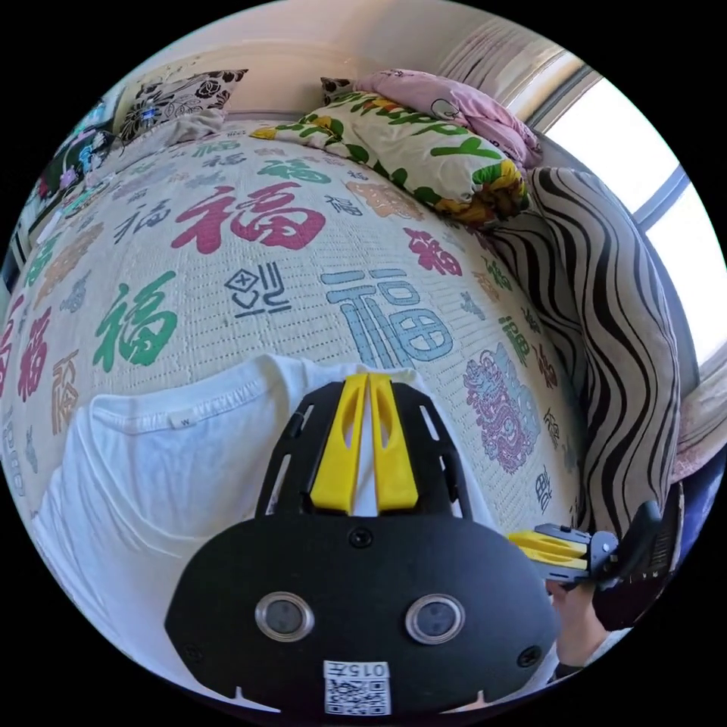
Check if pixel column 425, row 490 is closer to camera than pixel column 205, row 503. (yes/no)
yes
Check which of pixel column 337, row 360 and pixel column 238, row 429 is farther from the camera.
pixel column 337, row 360
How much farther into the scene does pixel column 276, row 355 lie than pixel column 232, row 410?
3 cm
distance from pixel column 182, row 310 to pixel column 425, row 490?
24 cm
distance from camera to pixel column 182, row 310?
16 cm
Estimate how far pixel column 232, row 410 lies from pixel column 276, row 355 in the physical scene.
6 cm
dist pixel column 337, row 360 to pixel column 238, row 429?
11 cm
